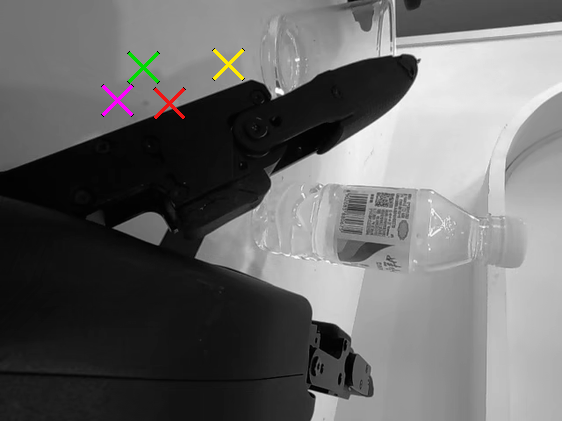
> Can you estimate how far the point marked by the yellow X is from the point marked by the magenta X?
8.5 cm
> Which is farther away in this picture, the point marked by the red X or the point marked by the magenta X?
The point marked by the red X
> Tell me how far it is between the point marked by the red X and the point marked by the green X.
1.9 cm
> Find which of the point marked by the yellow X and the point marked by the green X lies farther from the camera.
The point marked by the yellow X
